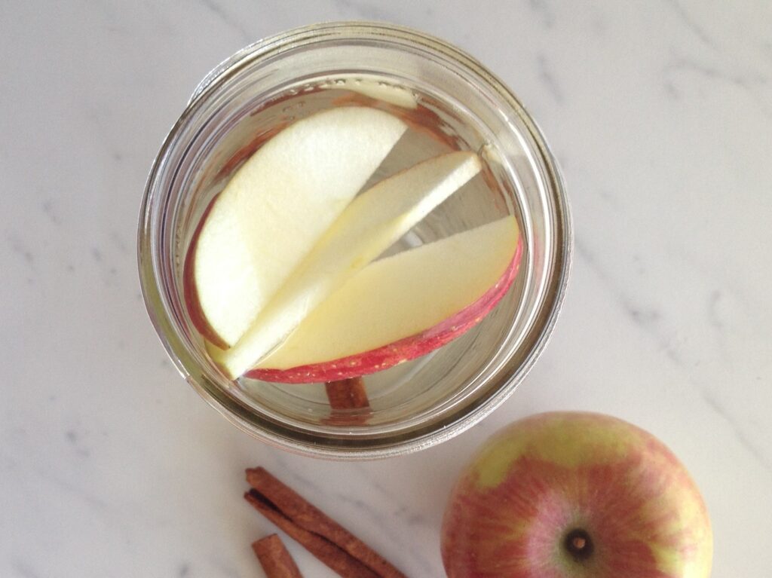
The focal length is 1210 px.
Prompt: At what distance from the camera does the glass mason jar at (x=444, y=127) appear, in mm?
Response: 282 mm

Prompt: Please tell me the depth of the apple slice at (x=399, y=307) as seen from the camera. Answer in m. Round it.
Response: 0.26 m

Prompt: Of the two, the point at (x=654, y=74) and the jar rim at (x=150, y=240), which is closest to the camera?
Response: the jar rim at (x=150, y=240)

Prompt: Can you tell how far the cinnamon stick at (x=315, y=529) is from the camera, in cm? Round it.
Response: 31 cm

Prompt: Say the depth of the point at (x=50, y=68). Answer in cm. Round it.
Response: 31 cm

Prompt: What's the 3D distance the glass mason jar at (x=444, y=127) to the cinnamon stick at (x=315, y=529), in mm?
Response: 110 mm

